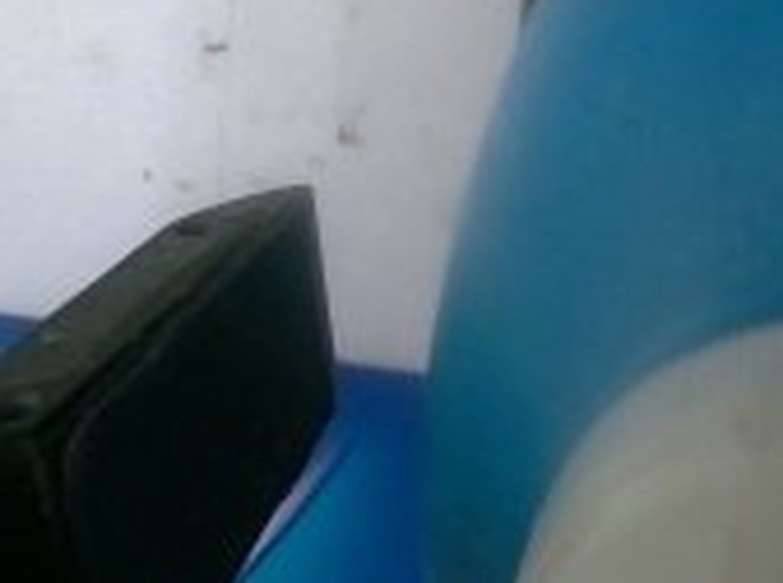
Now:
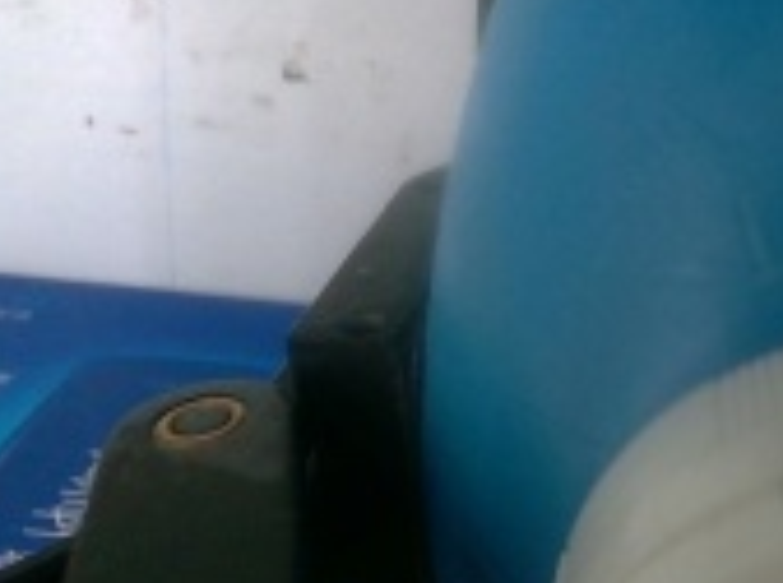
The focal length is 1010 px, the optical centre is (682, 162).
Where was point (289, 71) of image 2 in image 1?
[344, 134]
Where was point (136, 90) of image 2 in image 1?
[195, 146]
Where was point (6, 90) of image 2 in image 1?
[70, 141]
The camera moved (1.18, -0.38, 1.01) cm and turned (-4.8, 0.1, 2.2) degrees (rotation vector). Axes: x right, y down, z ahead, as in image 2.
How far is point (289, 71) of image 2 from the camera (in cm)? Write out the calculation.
Match in image 1: (344, 134)
Lens distortion: small
Corrected for the turn = (344, 134) rotated by (4.8, -0.1, -2.2) degrees = (338, 62)
Shift in x = 338 - 289 = 49 px
Pixels from centre = 338 - 682 = -344 px
Depth = (focal length * move right - pixels from centre * move ahead) / shift = (1010 * 1.18 - (-344) * 1.01) / 49 = (1191.8 - (-347.44)) / 49 = 1539.24 / 49 = 31.4 cm
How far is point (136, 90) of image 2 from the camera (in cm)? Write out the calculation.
Match in image 1: (195, 146)
Lens distortion: small
Corrected for the turn = (195, 146) rotated by (4.8, -0.1, -2.2) degrees = (189, 80)
Shift in x = 189 - 136 = 53 px
Pixels from centre = 189 - 682 = -493 px
Depth = (focal length * move right - pixels from centre * move ahead) / shift = (1010 * 1.18 - (-493) * 1.01) / 53 = (1191.8 - (-497.93)) / 53 = 1689.73 / 53 = 31.9 cm
